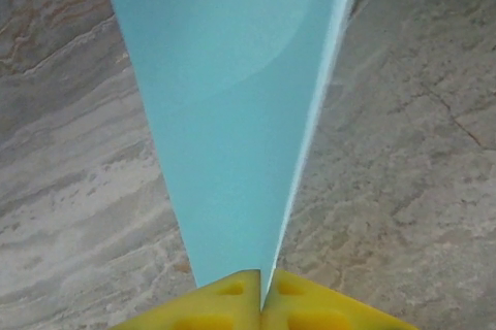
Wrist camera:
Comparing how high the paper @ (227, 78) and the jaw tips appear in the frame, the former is higher.
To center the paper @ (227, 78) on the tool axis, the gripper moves 0.3 in to the left and 1.6 in up.
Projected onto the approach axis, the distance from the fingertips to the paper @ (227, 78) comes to 1.3 in.
